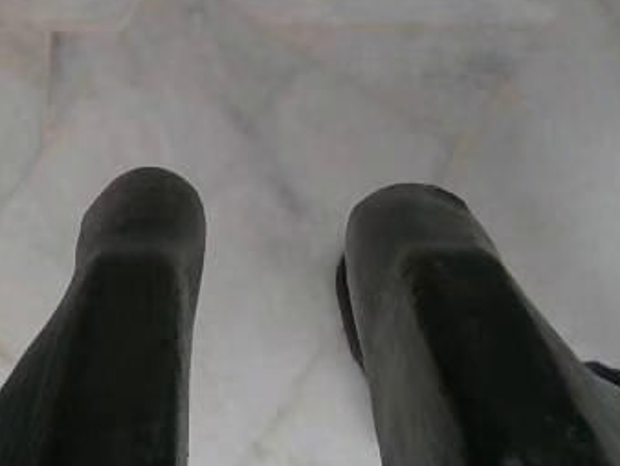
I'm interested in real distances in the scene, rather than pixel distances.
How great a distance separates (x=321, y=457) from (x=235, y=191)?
23.1 centimetres

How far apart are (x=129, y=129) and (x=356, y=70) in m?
0.200

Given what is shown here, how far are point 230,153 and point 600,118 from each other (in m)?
0.307

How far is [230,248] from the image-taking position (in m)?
0.633

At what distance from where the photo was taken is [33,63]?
0.626m

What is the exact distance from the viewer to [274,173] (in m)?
0.632

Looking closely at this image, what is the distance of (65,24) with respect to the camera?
2.053 ft

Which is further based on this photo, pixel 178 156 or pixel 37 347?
pixel 178 156

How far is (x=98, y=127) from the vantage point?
62.8 centimetres

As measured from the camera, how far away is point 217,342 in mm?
634

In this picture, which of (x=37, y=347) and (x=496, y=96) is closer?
(x=37, y=347)

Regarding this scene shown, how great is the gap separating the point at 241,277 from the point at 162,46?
21.0cm

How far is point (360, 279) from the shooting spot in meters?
0.097

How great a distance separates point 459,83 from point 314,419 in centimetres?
30.3

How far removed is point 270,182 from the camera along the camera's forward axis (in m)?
0.632

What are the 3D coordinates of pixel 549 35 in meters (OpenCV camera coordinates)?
(0.198, -0.165, 0.637)

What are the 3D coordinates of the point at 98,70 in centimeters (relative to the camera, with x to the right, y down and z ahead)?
(-18.4, -14.1, 62.7)

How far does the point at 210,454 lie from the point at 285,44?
13.78 inches

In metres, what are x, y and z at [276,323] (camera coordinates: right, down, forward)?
(-0.030, 0.075, 0.634)

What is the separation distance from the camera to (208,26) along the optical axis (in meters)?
0.629
